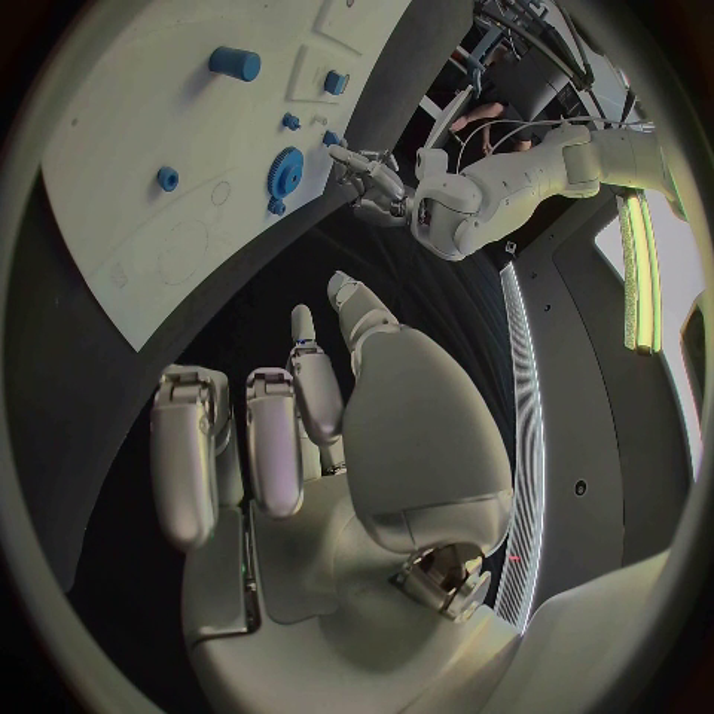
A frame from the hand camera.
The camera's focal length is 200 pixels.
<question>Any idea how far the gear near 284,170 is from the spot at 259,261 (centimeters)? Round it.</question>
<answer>16 centimetres</answer>
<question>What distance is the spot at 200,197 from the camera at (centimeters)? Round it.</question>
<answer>14 centimetres</answer>
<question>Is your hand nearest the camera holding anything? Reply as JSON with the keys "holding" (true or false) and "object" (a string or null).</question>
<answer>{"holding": false, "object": null}</answer>
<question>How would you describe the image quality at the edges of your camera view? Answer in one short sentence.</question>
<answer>The edges are curved by fisheye distortion and fade into a dark, blurry rim.</answer>
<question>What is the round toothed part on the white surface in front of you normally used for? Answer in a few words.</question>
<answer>Transmitting rotation between machine parts</answer>
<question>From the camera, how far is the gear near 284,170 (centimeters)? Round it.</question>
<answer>21 centimetres</answer>
